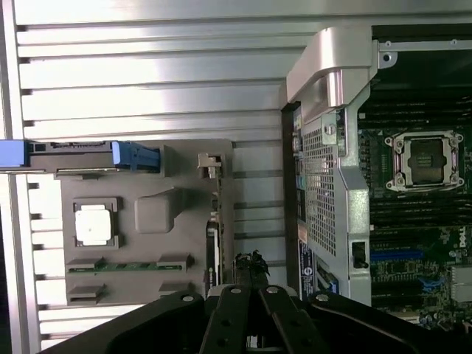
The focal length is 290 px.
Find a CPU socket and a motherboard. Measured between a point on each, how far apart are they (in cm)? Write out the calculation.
CPU socket: pixel (425, 155), depth ≈ 36.3 cm
Motherboard: pixel (415, 132), depth ≈ 36.2 cm
Gap in the image plane ≈ 3.1 cm
Depth gap = 36.3 - 36.2 = 0.1 cm
Distance = √(gap in the image plane² + depth gap²) = √(3.1² + 0.1²) = 3.1 cm
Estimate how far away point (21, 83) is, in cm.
36.9
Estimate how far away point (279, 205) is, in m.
0.382
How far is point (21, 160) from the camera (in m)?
0.213
